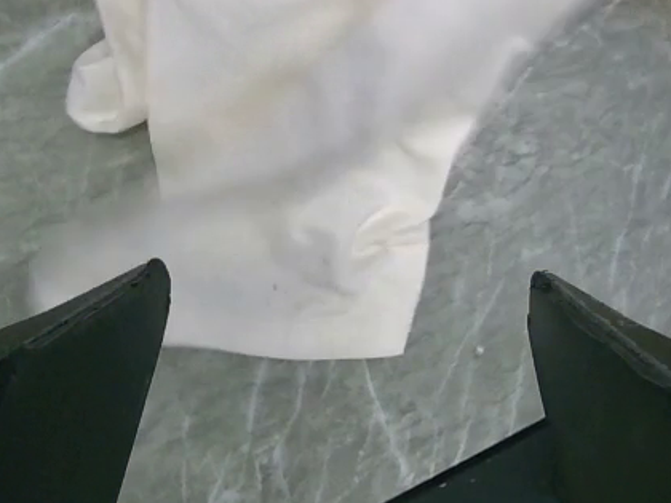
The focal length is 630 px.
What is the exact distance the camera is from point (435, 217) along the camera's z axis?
1.343ft

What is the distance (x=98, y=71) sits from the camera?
300 millimetres

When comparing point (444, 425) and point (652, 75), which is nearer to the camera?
point (444, 425)

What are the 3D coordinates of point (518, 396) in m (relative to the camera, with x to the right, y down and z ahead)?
(0.136, 0.108, 0.465)

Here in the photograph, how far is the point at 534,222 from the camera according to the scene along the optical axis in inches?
17.97

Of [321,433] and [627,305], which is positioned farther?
[627,305]

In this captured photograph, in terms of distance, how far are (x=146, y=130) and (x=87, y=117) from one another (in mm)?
28

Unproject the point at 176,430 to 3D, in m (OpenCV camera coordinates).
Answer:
(-0.083, 0.093, 0.339)

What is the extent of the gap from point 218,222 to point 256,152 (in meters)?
0.044

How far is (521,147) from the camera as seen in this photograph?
44.3 cm

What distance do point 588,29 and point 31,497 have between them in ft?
1.612

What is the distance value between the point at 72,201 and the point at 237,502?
18.7cm

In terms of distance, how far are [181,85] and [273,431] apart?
0.199 meters

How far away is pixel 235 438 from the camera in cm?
35.6

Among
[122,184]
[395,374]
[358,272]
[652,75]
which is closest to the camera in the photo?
[122,184]

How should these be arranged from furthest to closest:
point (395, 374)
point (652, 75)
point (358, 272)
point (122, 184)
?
point (652, 75) > point (395, 374) > point (358, 272) > point (122, 184)

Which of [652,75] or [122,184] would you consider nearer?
[122,184]

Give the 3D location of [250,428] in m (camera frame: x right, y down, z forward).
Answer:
(-0.047, 0.099, 0.360)

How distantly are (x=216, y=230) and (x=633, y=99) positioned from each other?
373 mm

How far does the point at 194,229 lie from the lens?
0.332 m

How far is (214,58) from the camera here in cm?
30.0

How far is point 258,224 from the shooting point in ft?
1.128

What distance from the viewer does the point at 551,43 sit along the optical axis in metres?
0.449
